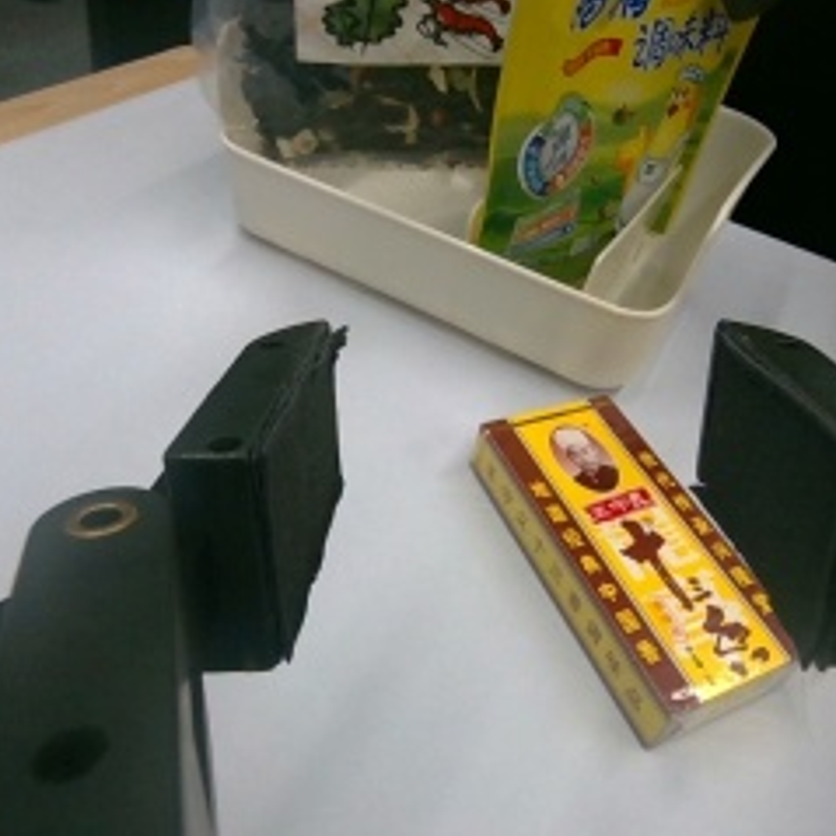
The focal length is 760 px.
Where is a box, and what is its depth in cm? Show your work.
Pixel: (631, 564)
Opposite edges: (543, 409), (729, 709)
Apparent span = sqrt((729 - 543)^2 + (709 - 409)^2) = 353 px
Physical span: about 12.1 cm
Distance from the camera = focal length * physical span / apparent span = 760 * 12.1 / 353 = 26.1 cm
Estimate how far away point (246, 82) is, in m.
0.332
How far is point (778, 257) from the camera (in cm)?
47.0
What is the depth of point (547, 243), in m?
0.337
